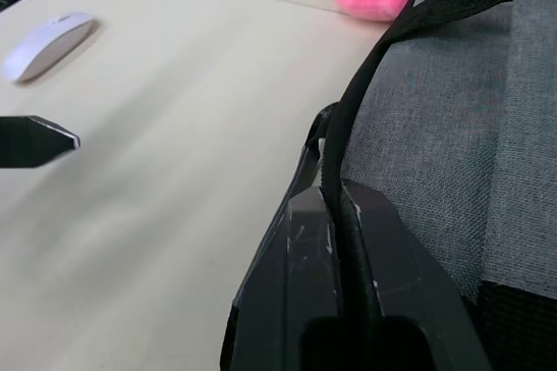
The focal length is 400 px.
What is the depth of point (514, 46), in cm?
11.1
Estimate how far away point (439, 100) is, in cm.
11.7
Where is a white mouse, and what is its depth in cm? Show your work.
Location: (53, 40)
Edges: (5, 78), (86, 13)
Span in the image = √((86 − 5)² + (78 − 13)²) = 104 px
Actual span ≈ 10.7 cm
Distance = focal length × actual span / span in the image = 400 × 10.7 / 104 = 41.2 cm
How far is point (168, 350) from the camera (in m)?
0.194
